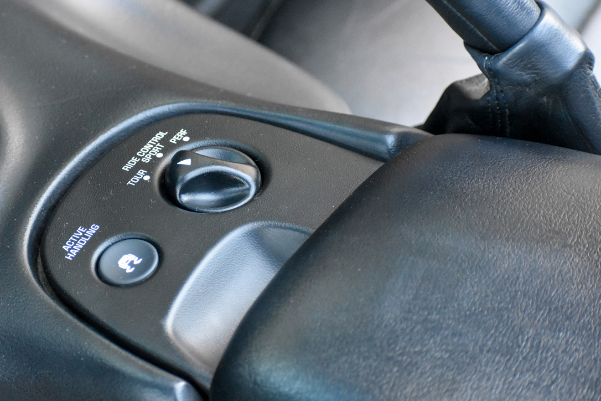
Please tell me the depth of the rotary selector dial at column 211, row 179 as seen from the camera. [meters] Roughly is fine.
0.42 m.
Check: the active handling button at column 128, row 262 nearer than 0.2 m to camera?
Nope.
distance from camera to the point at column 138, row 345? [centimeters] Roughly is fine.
38 cm.
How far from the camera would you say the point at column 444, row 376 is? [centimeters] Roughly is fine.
33 cm.
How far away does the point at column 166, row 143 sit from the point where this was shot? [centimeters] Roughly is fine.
44 cm.
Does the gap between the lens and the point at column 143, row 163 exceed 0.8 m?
Nope.
